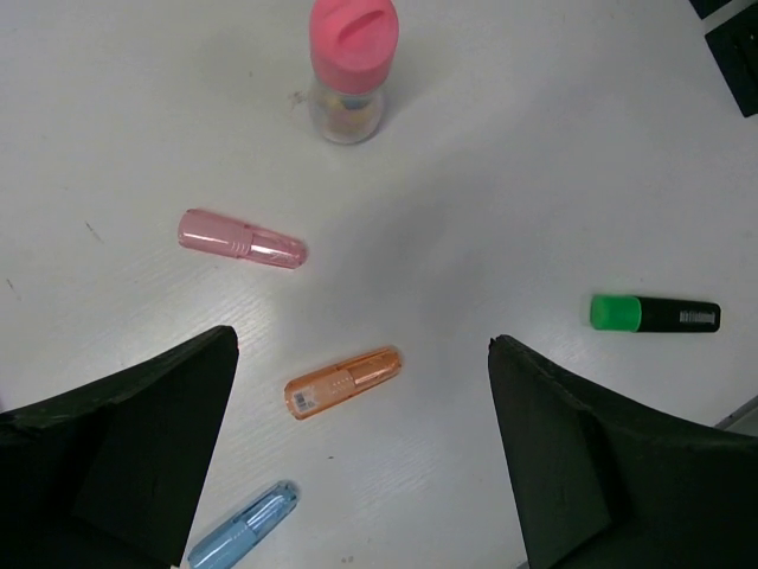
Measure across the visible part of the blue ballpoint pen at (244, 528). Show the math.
Actual span ~ 2.4 cm
Endpoints: (234, 515), (256, 543)
Span in pixels = sqrt((256 - 234)**2 + (543 - 515)**2) = 36 px
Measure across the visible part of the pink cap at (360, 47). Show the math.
Actual span ~ 3.9 cm
Endpoints: (310, 47), (394, 47)
Span in pixels = 394 - 310 = 84 px
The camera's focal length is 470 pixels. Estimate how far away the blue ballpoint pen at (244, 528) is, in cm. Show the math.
Distance from the camera = focal length * actual span / span in pixels = 470 * 2.4 / 36 = 31.3 cm
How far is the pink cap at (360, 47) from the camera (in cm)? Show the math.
Distance from the camera = focal length * actual span / span in pixels = 470 * 3.9 / 84 = 21.8 cm
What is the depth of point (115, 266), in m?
0.317
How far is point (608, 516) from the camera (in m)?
0.070
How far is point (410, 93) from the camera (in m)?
0.338
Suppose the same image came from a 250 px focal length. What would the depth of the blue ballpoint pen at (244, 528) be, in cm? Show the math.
Distance from the camera = focal length * actual span / span in pixels = 250 * 2.4 / 36 = 16.7 cm
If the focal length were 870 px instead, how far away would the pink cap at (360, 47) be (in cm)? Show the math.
Distance from the camera = focal length * actual span / span in pixels = 870 * 3.9 / 84 = 40.4 cm
